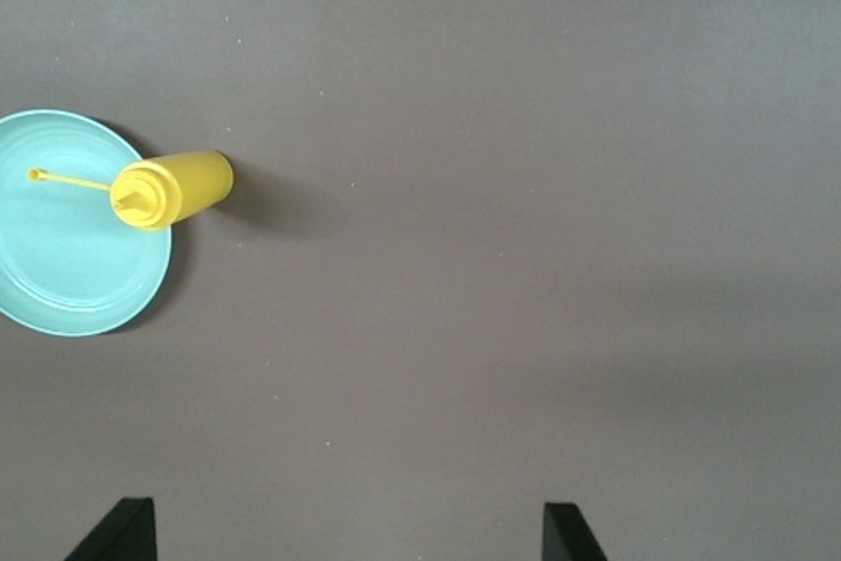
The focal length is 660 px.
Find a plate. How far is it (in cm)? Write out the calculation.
Location: (47, 252)
Opposite edges: (11, 115), (98, 332)
Apparent span = sqrt((98 - 11)**2 + (332 - 115)**2) = 234 px
Physical span ~ 19.9 cm
Depth = focal length * physical span / apparent span = 660 * 19.9 / 234 = 56.1 cm
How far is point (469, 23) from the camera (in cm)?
53.3
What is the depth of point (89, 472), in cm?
64.8
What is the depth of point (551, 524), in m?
0.139
